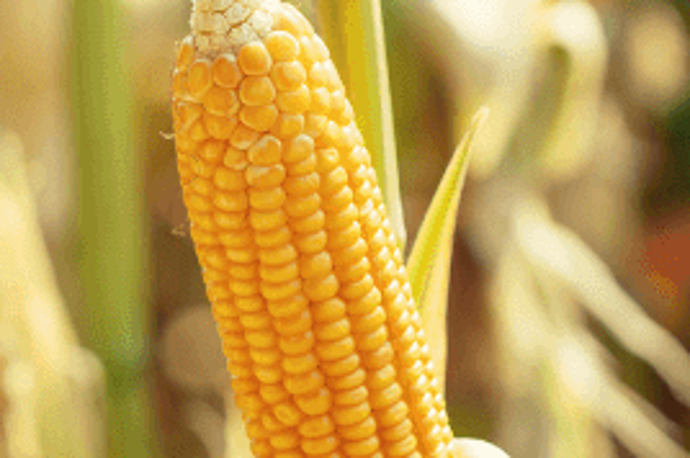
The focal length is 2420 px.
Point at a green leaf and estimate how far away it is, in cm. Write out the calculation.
Position in the image: (441, 245)
Endpoints: (441, 382), (480, 111)
Span in pixels = √((480 - 441)² + (382 - 111)²) = 274 px
True span ≈ 6.7 cm
Depth = focal length × true span / span in pixels = 2420 × 6.7 / 274 = 59.2 cm
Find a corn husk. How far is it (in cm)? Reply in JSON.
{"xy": [14, 441], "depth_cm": 81.5}
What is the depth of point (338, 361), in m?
0.535
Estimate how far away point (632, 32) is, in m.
1.172
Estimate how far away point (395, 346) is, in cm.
54.5
